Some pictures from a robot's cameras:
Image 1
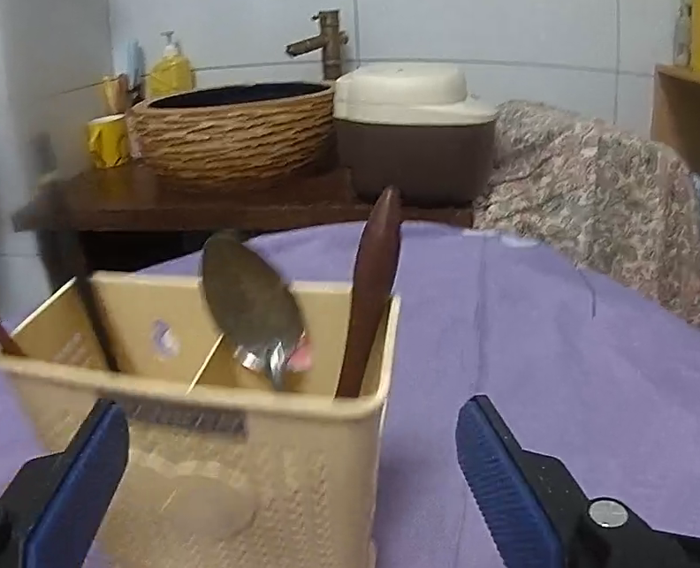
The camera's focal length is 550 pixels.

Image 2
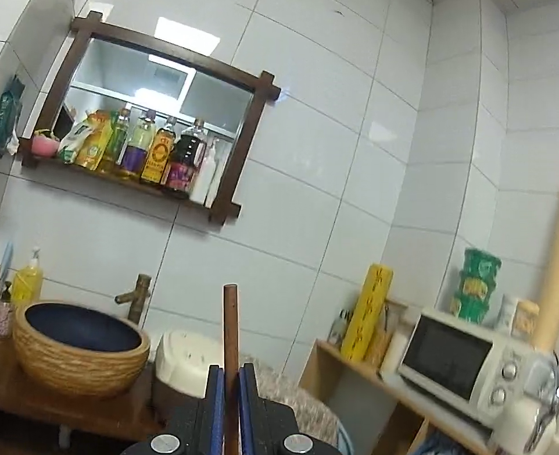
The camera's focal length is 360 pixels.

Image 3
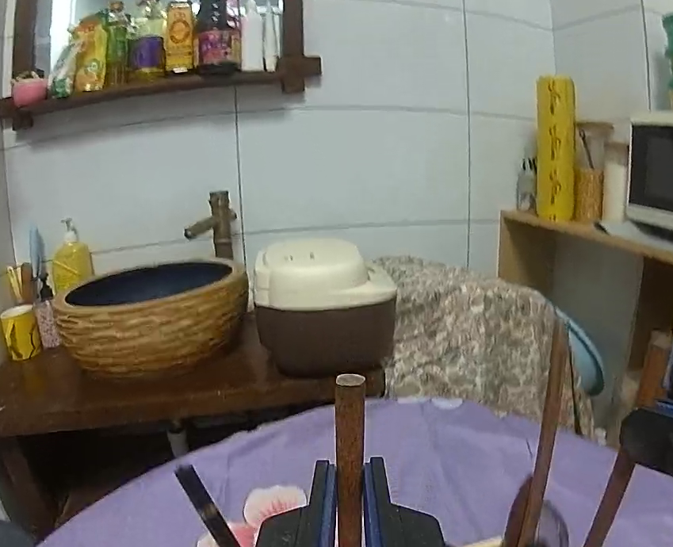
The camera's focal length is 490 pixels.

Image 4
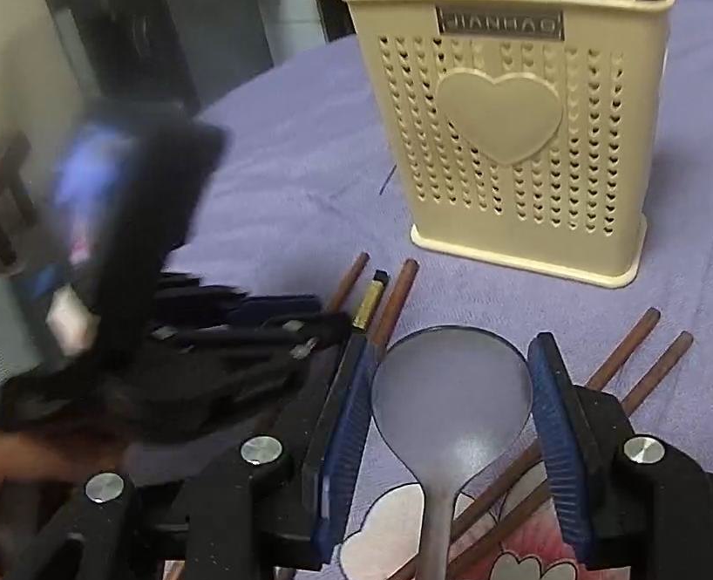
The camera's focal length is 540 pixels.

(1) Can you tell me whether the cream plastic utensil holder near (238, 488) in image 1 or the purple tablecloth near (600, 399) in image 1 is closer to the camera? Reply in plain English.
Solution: The cream plastic utensil holder sits closer.
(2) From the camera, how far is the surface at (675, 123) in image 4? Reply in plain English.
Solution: The depth is 0.324 meters.
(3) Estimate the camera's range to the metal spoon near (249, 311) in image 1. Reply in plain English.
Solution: 0.205 meters from the camera.
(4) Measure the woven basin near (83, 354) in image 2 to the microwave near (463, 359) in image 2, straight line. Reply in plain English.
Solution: About 1.009 meters.
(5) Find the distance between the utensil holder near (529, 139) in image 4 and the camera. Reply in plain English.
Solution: That's 0.214 meters.
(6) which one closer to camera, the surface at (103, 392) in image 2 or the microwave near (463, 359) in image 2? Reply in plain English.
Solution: I'd say the surface at (103, 392) in image 2.
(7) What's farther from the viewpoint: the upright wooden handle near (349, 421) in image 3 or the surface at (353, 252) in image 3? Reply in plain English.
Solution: The surface at (353, 252) in image 3 is the farther one.
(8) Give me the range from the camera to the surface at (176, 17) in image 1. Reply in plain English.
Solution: 1.080 meters or so.
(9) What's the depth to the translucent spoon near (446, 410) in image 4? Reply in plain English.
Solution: That's 0.118 meters.
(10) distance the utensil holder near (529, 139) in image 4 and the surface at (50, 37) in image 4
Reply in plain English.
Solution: The distance is about 1.161 meters.
